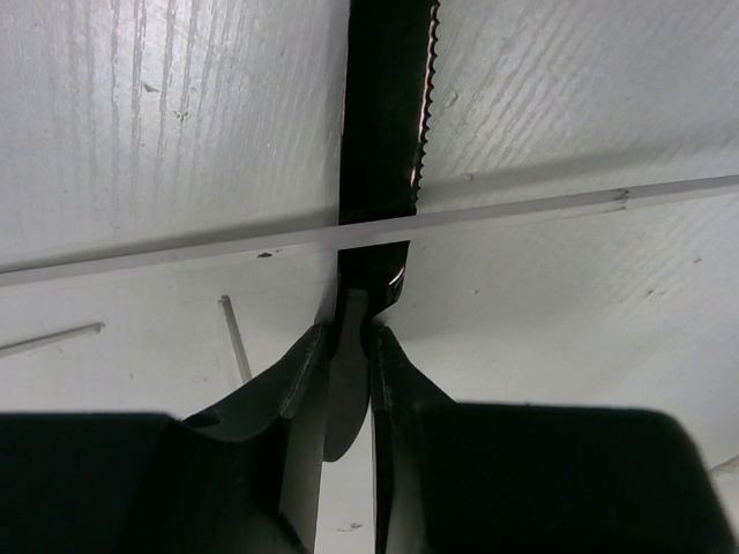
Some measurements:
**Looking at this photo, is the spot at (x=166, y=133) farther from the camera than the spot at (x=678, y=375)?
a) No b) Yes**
a

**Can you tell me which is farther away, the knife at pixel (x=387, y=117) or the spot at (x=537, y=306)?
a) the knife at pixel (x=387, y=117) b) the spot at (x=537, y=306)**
b

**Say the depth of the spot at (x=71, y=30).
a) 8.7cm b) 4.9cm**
a

